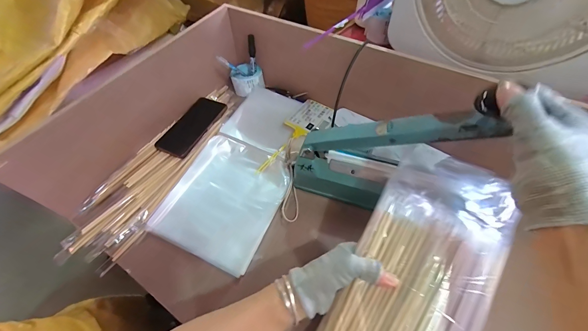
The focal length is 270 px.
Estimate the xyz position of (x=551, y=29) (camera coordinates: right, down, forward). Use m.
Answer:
(0.359, -0.189, 0.377)

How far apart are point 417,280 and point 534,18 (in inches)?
15.77

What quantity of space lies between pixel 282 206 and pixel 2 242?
1.348m

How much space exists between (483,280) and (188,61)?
0.607 m

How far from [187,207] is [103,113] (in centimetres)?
21.6

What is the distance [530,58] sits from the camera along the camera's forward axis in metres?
0.412

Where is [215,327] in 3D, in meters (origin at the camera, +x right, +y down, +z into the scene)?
(-0.089, 0.183, 0.306)

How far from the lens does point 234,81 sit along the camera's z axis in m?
0.652

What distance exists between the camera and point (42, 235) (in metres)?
1.117

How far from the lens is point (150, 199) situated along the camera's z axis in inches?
19.56

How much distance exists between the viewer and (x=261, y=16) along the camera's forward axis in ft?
2.011

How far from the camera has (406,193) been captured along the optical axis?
13.84 inches

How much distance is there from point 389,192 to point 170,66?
46.8cm

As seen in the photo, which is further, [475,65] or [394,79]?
[394,79]

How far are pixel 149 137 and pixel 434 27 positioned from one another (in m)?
0.589

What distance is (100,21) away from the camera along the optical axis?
72.0 centimetres

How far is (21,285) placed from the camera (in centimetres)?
104.7

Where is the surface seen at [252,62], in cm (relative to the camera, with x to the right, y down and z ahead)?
(-9.7, -24.0, 63.2)

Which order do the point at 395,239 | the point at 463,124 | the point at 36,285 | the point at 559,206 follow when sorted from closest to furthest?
the point at 559,206
the point at 463,124
the point at 395,239
the point at 36,285

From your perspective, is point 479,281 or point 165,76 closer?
point 479,281

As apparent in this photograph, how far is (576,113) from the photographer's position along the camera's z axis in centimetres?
23.6

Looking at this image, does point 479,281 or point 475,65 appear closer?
point 479,281

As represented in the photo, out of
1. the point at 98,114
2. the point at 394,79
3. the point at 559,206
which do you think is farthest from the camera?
the point at 394,79
